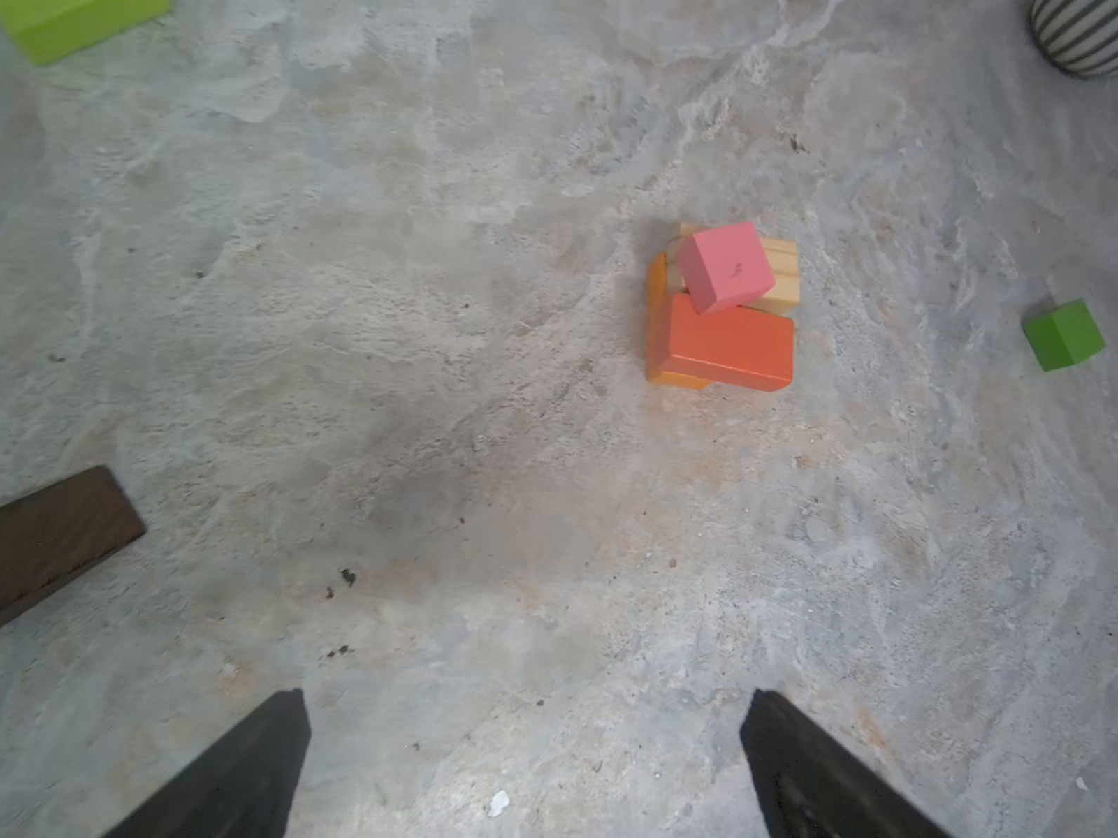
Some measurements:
Query: How much is the width of the pink block @ (724,260) (centimetres)?
Result: 3.5 cm
Query: Which is nearest the camera out of the green cube @ (1063,336) and the orange block @ (738,344)?
Result: the orange block
